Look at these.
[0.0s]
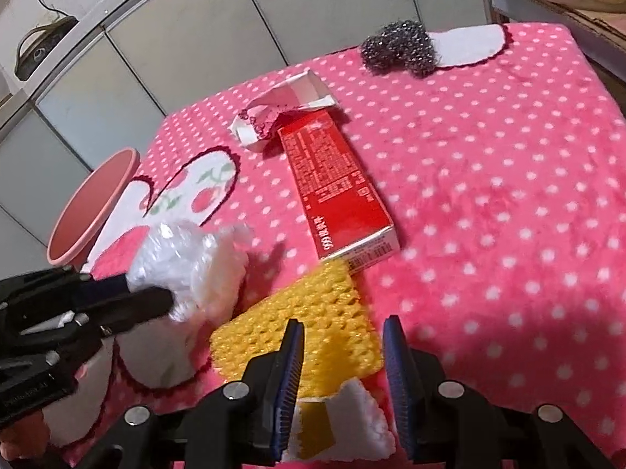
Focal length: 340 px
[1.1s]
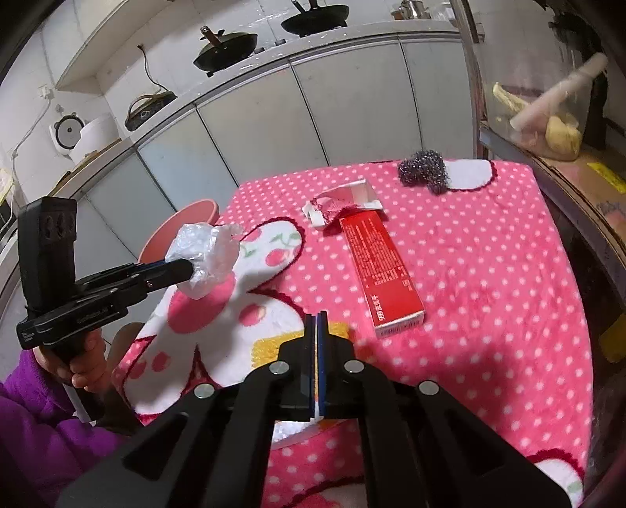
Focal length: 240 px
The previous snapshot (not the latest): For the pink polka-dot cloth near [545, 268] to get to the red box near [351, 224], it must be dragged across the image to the left.
